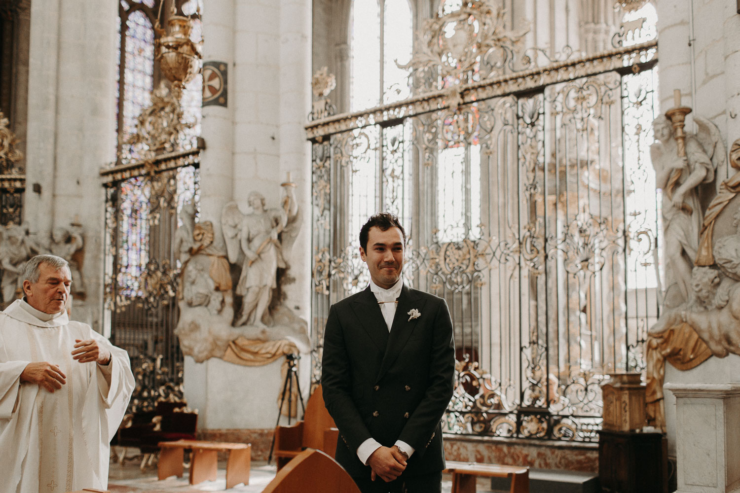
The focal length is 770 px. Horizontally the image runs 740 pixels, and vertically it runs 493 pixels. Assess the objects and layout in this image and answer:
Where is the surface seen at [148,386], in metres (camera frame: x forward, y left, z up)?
(11.02, 3.16, -2.00)

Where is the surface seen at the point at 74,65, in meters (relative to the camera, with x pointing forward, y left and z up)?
(12.31, 4.72, 2.89)

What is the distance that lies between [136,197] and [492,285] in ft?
20.1

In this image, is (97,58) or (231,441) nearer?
(231,441)

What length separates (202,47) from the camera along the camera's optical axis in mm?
10445

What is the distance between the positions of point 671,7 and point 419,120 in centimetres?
311

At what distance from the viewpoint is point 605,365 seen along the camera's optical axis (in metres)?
8.65

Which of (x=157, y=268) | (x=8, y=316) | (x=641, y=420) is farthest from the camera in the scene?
(x=157, y=268)

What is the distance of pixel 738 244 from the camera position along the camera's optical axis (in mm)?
5848

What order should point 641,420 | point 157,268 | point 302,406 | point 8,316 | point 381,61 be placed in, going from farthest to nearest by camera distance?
point 381,61, point 157,268, point 302,406, point 641,420, point 8,316

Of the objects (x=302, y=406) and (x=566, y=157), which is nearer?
(x=566, y=157)

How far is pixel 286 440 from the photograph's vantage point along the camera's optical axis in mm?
7527

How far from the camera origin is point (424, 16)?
61.4 ft

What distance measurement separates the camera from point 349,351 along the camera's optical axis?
307 cm

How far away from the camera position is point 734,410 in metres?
5.11

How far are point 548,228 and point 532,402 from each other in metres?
3.97

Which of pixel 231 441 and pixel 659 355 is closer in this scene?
pixel 659 355

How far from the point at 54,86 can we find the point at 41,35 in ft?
2.77

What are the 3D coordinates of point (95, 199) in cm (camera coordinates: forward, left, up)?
(1211, 430, 73)

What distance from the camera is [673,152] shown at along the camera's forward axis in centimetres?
655

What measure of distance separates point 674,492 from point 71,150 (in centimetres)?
1019

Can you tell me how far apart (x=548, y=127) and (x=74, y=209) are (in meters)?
7.78

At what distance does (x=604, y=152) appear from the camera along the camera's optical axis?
13570mm
